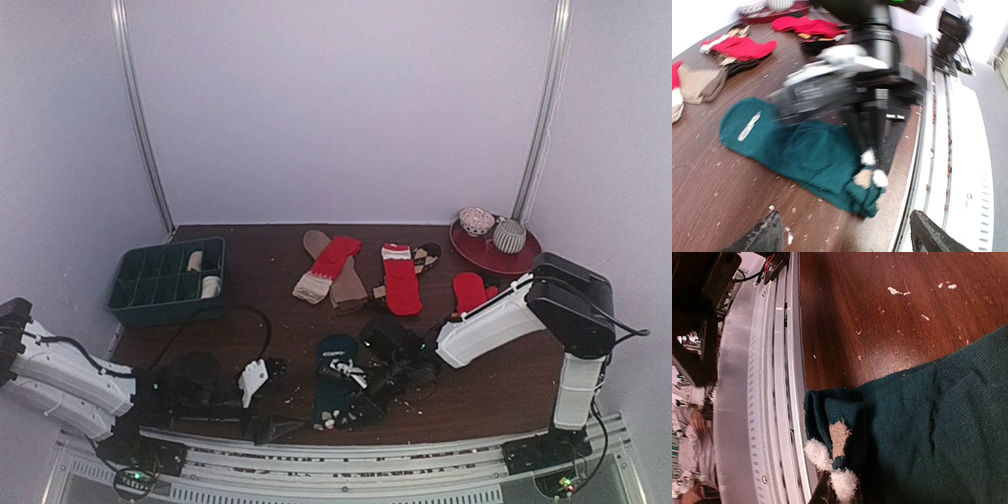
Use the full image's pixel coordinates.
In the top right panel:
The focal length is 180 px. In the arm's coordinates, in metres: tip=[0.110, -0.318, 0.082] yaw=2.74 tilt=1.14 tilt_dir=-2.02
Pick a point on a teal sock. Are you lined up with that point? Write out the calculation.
Teal sock: pixel (798, 146)
Where the gripper would land if it went straight down: (840, 235)
Offset right in the image ≈ -0.051 m
Offset up in the image ≈ 0.091 m
Image right, in the arm's axes = (cos(yaw), sin(yaw)) = (cos(2.74), sin(2.74)) = (-0.920, 0.391)
Image up, in the arm's axes = (-sin(yaw), cos(yaw)) = (-0.391, -0.920)
Move = offset right * image right + offset up * image up = -0.051 * (-0.920, 0.391) + 0.091 * (-0.391, -0.920) = (0.011, -0.104) m
New position = tip + move = (0.110, -0.318) + (0.011, -0.104) = (0.121, -0.422) m
Length of the move = sqrt(0.011^2 + (-0.104)^2) = 0.105 m
Lined up (within 0.02 m)? 0.105 >= 0.02, so no
